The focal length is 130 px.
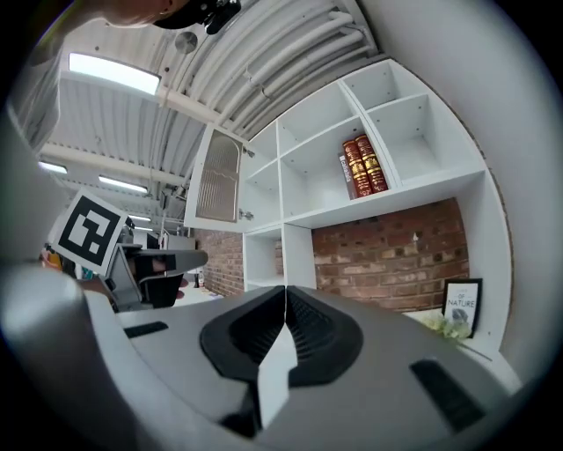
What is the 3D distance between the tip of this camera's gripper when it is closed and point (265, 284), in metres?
0.498

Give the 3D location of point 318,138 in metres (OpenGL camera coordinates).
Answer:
(0.139, 0.355, -0.491)

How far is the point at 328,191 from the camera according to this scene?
26.55 inches

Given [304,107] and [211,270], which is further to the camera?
[211,270]

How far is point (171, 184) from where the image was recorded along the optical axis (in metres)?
2.522

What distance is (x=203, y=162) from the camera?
0.589 meters

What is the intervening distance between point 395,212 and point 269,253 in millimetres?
706

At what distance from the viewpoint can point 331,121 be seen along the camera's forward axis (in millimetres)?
676

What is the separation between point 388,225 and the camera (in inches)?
20.63

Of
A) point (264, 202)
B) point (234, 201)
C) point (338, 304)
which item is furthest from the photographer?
point (264, 202)

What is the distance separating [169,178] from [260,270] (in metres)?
3.214

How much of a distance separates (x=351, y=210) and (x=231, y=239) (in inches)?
51.14

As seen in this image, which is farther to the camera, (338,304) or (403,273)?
(403,273)

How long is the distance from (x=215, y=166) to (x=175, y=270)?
671mm

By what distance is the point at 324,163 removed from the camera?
643mm

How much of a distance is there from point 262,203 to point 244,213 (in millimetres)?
164

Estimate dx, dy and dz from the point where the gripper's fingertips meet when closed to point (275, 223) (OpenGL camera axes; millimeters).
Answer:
(-29, 57, -443)

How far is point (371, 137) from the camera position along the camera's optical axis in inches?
13.49

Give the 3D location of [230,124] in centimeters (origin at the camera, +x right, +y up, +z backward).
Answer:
(-73.7, 134.6, -148.6)

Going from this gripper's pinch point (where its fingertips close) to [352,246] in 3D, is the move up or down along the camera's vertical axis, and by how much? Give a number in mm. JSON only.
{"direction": "down", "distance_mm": 58}

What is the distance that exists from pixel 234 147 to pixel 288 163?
0.399m

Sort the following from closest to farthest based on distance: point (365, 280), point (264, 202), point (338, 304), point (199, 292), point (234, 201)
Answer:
point (338, 304)
point (365, 280)
point (234, 201)
point (264, 202)
point (199, 292)

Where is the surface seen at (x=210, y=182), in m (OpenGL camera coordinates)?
(-0.371, 0.208, -0.604)

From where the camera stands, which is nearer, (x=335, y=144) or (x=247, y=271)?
(x=335, y=144)

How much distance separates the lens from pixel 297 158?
60.5cm

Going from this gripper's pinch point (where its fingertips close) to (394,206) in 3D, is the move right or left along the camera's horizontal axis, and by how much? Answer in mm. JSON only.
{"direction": "right", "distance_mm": 407}

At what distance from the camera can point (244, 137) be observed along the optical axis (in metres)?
1.493
